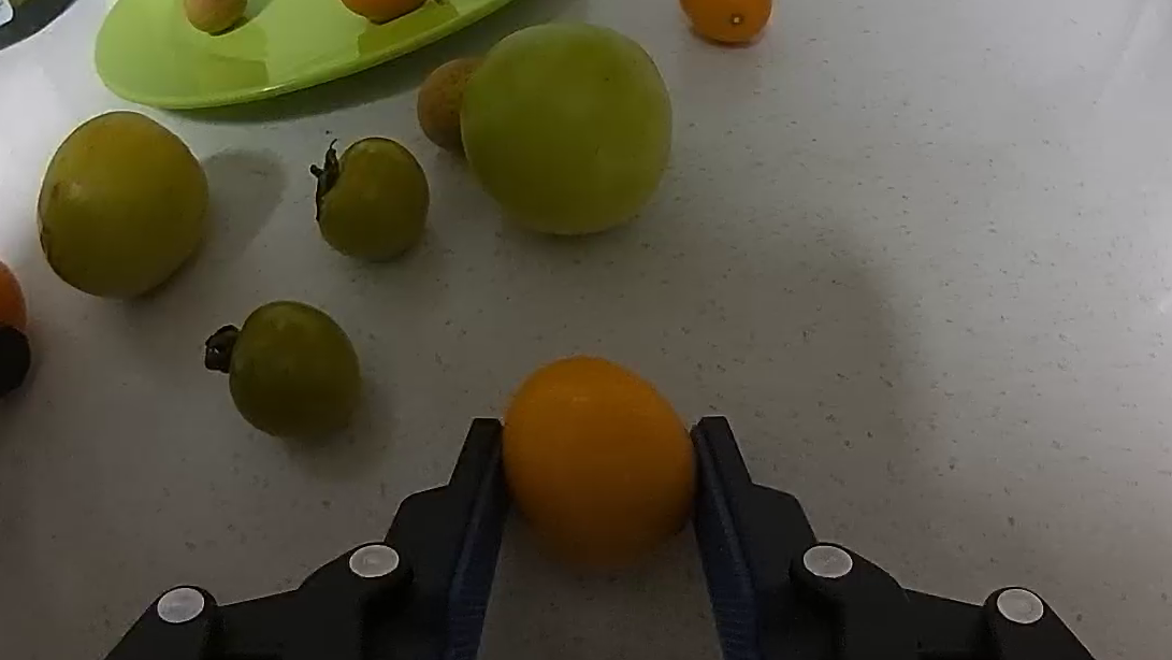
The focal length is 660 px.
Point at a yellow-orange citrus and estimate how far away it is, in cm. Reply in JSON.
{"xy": [597, 460], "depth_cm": 9.8}
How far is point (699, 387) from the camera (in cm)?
13.8
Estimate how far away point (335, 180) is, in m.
0.15
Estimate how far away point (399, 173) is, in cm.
14.8
